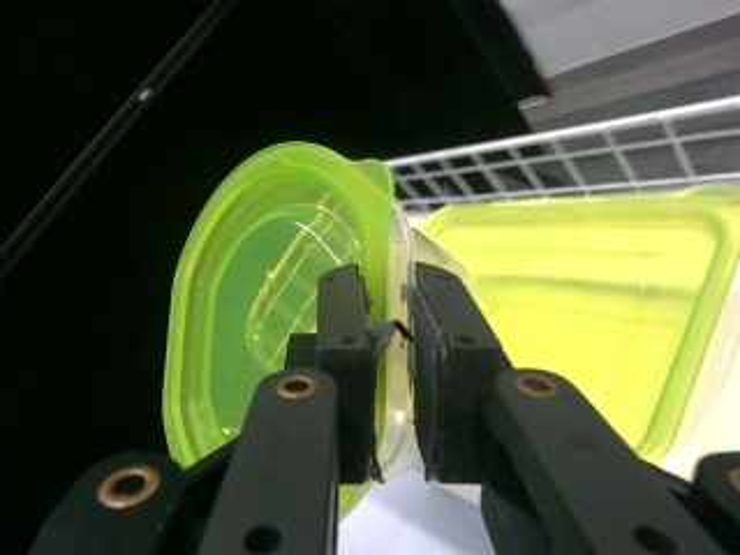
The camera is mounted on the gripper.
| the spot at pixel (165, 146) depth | 43.6 in. |
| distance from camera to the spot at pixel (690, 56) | 61.5 in. |
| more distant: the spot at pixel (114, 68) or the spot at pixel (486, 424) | The spot at pixel (114, 68). |
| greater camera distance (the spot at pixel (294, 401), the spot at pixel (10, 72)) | The spot at pixel (10, 72). |
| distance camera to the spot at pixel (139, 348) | 43.9 in. |
